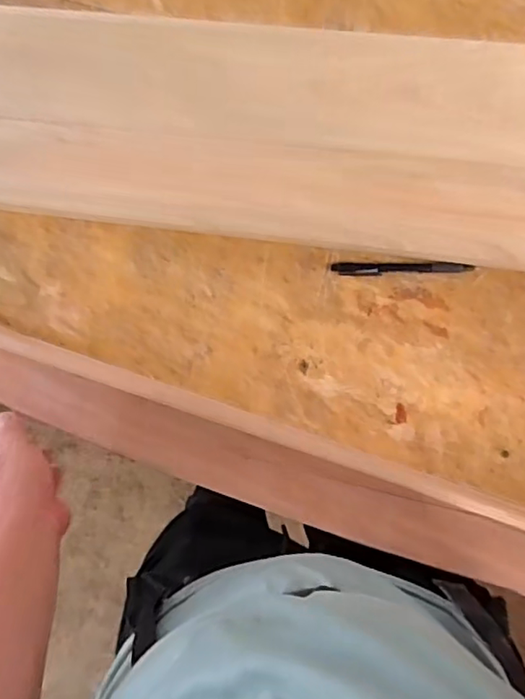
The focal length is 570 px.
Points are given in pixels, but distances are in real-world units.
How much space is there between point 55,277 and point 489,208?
16.72 inches

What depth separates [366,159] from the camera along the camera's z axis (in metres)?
0.492

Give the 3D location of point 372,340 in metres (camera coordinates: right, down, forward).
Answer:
(0.107, -0.010, 0.557)

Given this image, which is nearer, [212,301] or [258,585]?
[258,585]

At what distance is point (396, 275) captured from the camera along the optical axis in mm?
553

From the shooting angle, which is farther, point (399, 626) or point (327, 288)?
point (327, 288)

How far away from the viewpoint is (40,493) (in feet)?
1.557

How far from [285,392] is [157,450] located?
5.49 inches

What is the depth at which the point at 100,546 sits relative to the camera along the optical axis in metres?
1.394

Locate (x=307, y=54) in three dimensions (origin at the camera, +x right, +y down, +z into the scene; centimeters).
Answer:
(3.8, -25.1, 47.6)

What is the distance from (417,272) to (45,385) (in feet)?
1.254

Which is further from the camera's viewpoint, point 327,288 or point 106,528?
point 106,528

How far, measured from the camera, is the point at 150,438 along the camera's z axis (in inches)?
22.63

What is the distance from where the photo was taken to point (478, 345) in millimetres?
548

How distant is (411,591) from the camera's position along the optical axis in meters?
0.443

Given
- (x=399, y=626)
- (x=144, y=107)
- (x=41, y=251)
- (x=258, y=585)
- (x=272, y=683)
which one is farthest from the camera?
(x=41, y=251)

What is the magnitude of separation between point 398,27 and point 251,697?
0.569 m

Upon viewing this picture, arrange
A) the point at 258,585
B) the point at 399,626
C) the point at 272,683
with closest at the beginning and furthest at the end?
the point at 272,683, the point at 399,626, the point at 258,585

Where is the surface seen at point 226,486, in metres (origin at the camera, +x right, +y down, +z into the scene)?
(-0.035, 0.132, 0.561)

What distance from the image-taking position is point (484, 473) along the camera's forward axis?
1.804 feet

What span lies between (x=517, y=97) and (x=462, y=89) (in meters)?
0.048

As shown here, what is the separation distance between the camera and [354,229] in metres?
0.503

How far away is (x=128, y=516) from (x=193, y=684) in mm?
1145
